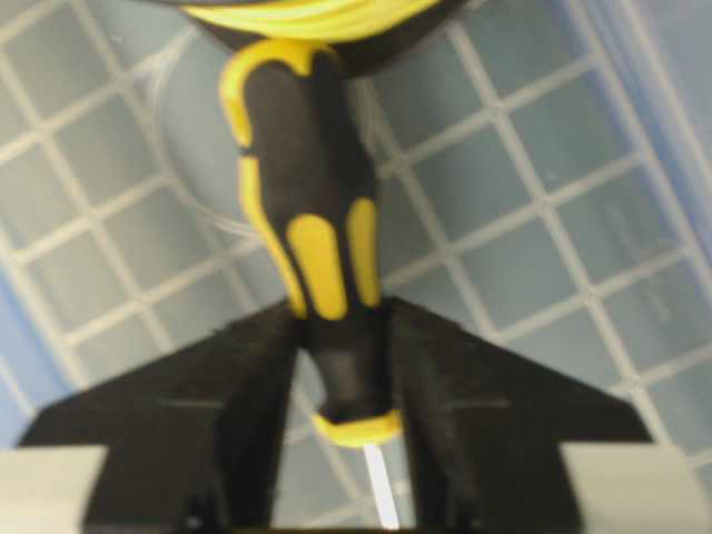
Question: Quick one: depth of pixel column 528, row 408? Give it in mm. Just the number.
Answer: 87

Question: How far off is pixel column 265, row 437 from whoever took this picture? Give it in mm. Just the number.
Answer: 121

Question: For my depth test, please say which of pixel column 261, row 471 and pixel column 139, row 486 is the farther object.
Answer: pixel column 261, row 471

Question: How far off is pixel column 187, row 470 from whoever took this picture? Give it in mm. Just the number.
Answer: 78

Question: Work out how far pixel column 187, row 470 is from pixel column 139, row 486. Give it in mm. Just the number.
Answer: 5

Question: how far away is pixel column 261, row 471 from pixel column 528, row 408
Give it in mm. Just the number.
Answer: 52

